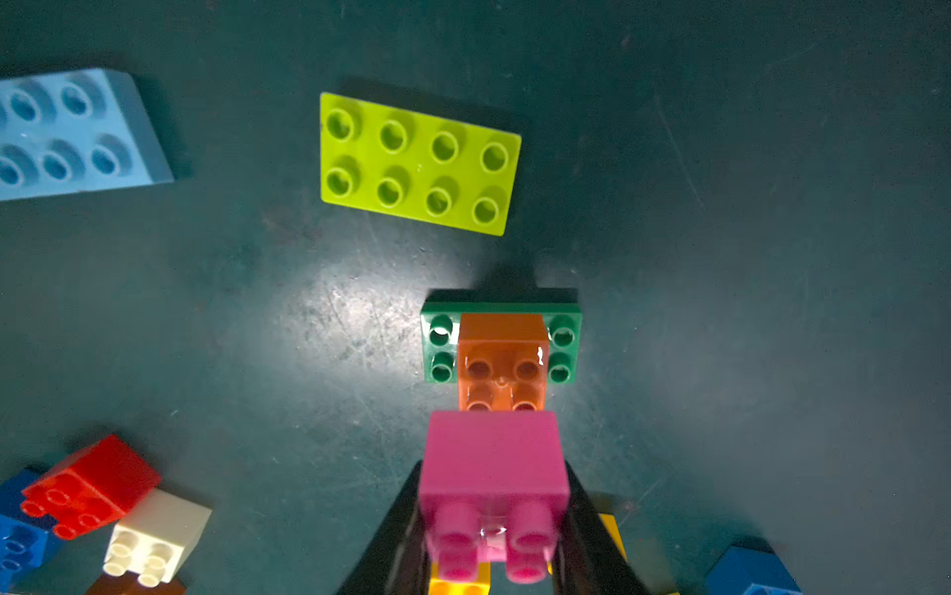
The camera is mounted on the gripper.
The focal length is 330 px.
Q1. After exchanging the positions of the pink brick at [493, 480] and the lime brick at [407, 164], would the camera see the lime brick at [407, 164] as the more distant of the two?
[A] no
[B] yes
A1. [A] no

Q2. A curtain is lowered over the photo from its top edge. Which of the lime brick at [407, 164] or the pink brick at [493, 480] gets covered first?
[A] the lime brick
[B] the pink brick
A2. [A] the lime brick

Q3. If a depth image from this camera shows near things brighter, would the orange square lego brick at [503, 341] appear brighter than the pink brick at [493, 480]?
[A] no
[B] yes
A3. [A] no

